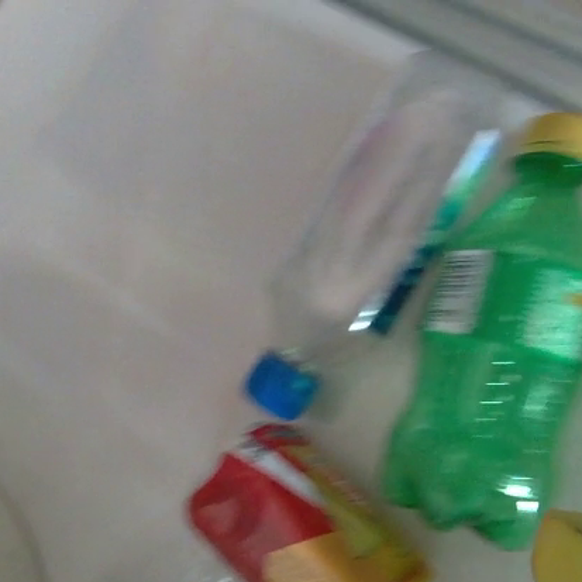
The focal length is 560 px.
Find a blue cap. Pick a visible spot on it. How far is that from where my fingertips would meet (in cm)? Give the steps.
Where the fingertips would meet: pixel (261, 536), depth ≈ 9.4 cm
Blue cap: pixel (279, 384), depth ≈ 24.1 cm
Forward = object depth - fingertip depth = 24.1 - 9.4 = 14.7 cm
Right of the fingertips ≈ 1.0 cm
Down from the fingertips ≈ -1.4 cm
Distance = √(forward² + right² + down²) = √(14.7² + 1.0² + (-1.4)²) = 14.8 cm
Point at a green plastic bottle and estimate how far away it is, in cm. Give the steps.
Pixel: (524, 281)
Opposite edges: (455, 525), (571, 115)
Apparent size = √((571 - 455)² + (525 - 115)²) = 426 px
Actual size ≈ 15.7 cm
Depth = focal length × actual size / apparent size = 560 × 15.7 / 426 = 20.6 cm
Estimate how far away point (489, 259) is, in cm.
19.6
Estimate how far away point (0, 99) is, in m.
0.425
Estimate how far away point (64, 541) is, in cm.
32.7
